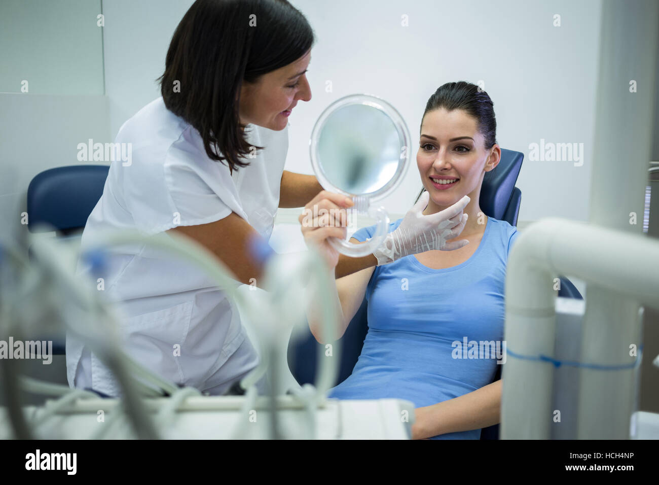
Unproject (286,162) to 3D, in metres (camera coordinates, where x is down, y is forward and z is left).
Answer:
(-0.46, 3.01, 0.24)

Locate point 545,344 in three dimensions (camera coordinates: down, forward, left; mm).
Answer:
(94, 488, -198)

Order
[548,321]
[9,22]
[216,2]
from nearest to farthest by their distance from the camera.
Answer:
[548,321]
[216,2]
[9,22]

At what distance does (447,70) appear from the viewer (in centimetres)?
278

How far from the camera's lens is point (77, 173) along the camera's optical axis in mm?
2189

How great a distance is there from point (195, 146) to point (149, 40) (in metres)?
2.24

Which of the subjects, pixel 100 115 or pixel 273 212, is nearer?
pixel 273 212

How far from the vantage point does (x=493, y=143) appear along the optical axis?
1.52 meters

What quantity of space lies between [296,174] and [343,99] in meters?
0.66

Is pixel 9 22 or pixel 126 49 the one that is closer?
pixel 9 22

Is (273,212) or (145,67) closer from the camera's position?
(273,212)

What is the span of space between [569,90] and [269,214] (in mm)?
2048

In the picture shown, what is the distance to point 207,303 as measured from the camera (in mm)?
1143

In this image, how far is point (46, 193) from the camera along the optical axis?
212 cm

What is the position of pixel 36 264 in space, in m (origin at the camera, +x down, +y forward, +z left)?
(0.01, 0.32, 0.18)

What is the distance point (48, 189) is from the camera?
6.96 ft

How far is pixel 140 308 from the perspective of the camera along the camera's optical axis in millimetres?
1104

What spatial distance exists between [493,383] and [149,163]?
830 millimetres

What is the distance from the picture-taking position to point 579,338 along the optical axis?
0.49m

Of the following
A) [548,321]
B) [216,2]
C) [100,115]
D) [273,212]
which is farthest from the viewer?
[100,115]

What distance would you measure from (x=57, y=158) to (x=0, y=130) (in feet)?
1.13

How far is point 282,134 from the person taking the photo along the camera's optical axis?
141 centimetres

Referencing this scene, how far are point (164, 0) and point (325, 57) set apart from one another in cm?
94
